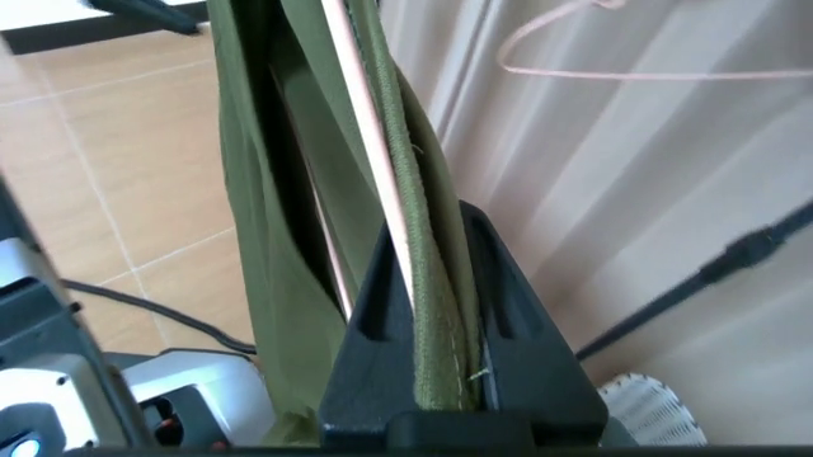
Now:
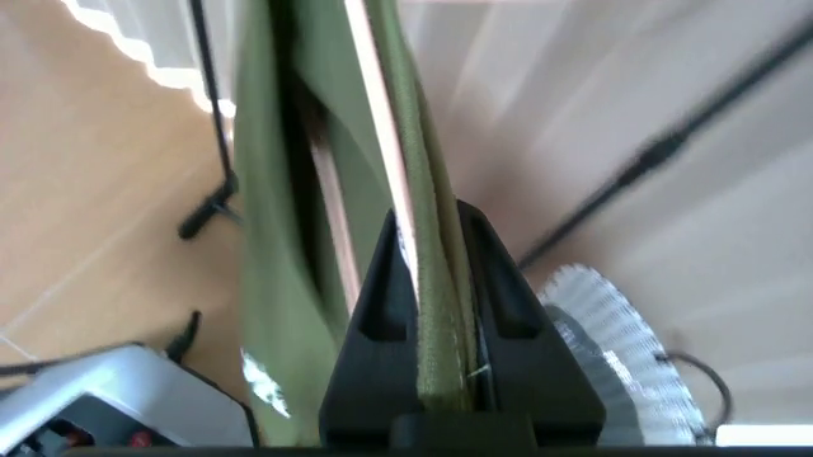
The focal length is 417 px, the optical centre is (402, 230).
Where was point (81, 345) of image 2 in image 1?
[180, 307]
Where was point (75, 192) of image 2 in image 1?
[224, 187]
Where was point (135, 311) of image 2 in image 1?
[229, 293]
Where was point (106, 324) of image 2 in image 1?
[204, 296]
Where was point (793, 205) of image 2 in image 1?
out of view
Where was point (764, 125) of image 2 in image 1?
out of view
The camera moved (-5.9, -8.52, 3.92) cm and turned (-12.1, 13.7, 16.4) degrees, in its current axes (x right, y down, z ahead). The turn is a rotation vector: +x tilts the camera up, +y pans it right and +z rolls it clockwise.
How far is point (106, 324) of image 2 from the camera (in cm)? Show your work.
Match in image 1: (204, 296)
Lens distortion: small
Corrected for the turn = (204, 296) rotated by (12.1, -13.7, -16.4) degrees = (92, 287)
Parallax in y = 287 - 324 = -37 px
Pixels from centre = 287 - 230 = 57 px
Depth = (focal length · move down - pixels from centre · move ahead) / parallax = (417 · (-8.52) - 57 · 3.92) / (-37) = (-3552.84 - 223.44) / (-37) = -3776.28 / (-37) = 102.1 cm
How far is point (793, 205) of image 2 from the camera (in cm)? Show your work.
Match in image 1: out of view, so can't triangulate
Depth by eye ≈ 70.0 cm
